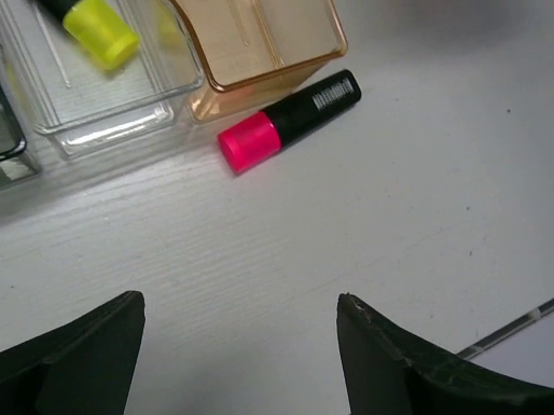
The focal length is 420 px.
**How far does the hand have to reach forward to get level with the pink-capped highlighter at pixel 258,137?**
13.7 centimetres

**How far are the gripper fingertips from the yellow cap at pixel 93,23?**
18.0 centimetres

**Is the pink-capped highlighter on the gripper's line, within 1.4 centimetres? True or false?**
false

